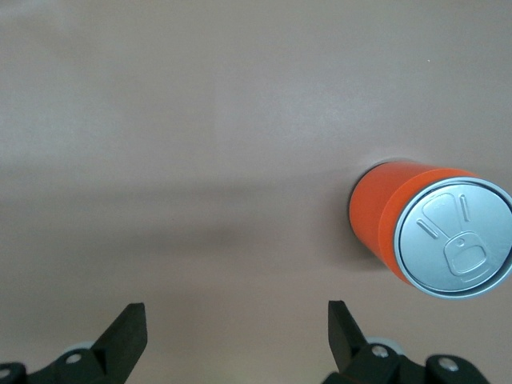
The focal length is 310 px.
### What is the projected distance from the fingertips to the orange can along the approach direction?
About 23.4 centimetres.

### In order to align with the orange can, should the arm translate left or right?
Right.

